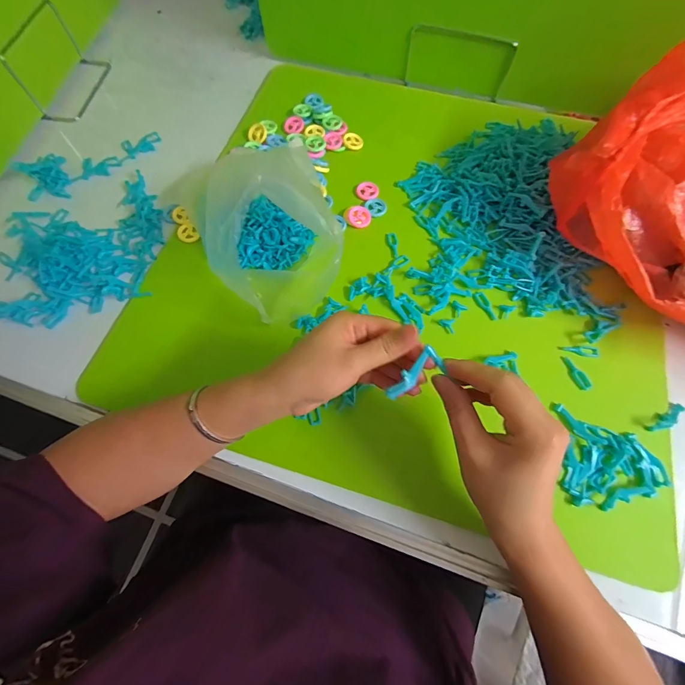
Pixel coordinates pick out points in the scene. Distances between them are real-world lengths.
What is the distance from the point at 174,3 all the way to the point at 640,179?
2.535 ft

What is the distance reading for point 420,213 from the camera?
1.454 ft

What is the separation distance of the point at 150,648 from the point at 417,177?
52.7 centimetres

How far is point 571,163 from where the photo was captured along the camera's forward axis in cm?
35.6

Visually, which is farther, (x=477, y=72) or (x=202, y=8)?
(x=202, y=8)

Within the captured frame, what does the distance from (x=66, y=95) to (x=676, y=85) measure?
75.0cm

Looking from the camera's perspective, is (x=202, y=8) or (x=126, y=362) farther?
(x=202, y=8)

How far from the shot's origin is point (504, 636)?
1.383 feet

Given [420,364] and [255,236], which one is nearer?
[420,364]

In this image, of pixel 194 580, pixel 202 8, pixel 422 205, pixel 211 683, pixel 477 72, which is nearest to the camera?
pixel 211 683

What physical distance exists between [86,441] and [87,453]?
0.015 metres

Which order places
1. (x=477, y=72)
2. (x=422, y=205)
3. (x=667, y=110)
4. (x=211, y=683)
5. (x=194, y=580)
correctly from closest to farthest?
(x=211, y=683), (x=194, y=580), (x=667, y=110), (x=422, y=205), (x=477, y=72)

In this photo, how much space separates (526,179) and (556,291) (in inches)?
5.97

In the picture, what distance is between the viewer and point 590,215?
1.179 ft

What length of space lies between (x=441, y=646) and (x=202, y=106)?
2.599ft

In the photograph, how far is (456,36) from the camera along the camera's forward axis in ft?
1.515

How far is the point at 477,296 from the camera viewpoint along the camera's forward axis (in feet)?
1.309

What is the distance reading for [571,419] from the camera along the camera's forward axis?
1.125 ft

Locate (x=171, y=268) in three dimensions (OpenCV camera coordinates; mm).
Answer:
(-208, -90, 412)

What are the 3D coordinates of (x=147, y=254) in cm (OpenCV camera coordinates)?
(-23.9, -10.8, 41.7)

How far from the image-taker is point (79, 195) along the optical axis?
45.2cm

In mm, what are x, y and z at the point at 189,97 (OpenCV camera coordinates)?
(-246, -393, 544)

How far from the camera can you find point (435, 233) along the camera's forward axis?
1.416 ft
